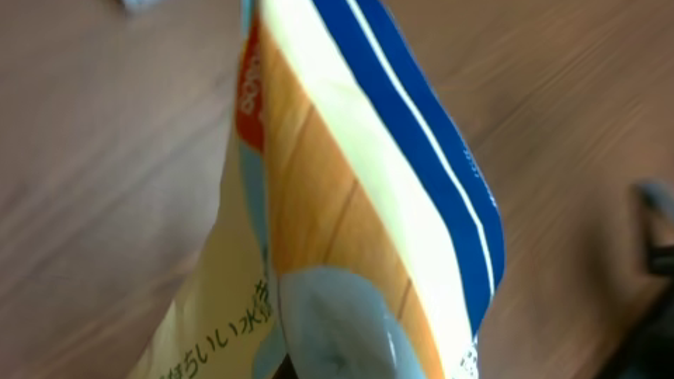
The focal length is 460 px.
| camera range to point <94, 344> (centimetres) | 36.0 |
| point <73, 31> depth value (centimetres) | 38.4 |
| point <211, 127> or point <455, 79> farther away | point <455, 79> |
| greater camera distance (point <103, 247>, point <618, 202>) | point <618, 202> |
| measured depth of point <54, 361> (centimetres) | 35.1 |
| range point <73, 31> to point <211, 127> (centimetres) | 13.7 |
